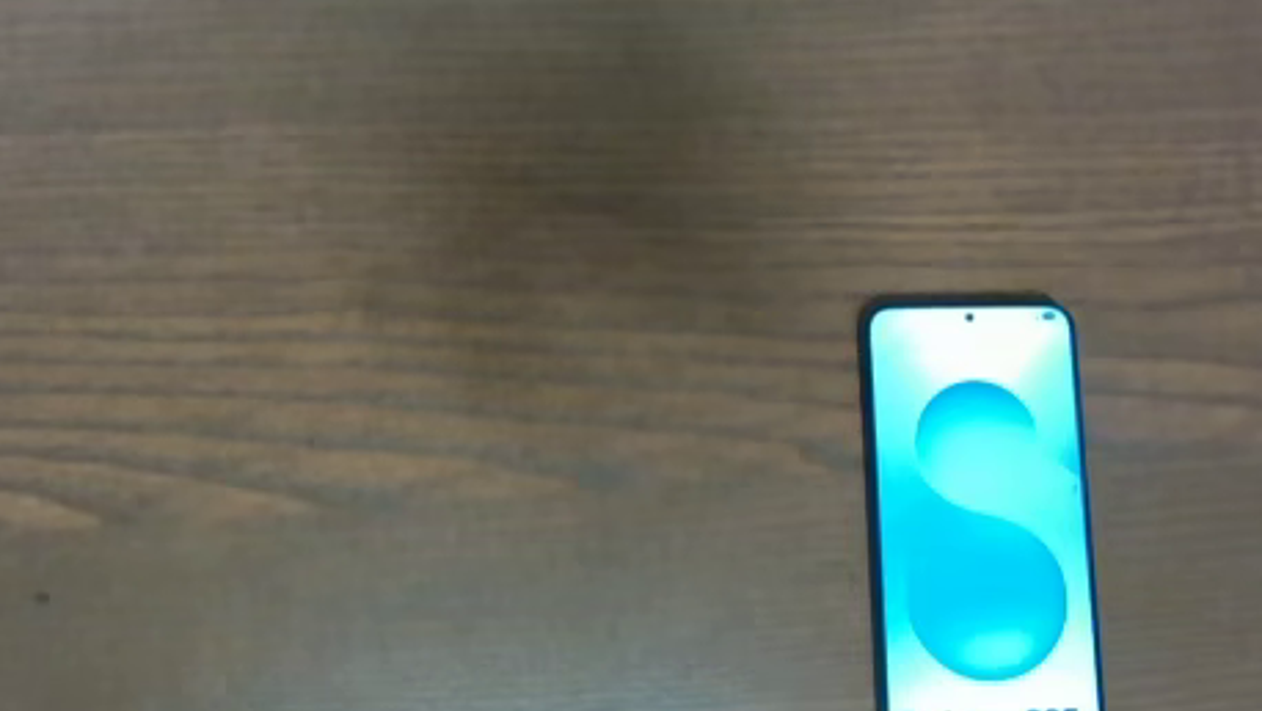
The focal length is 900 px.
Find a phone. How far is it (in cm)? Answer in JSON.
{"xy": [979, 519], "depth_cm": 30.4}
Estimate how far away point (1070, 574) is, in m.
0.30
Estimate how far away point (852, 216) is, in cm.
32.4
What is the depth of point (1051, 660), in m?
0.30
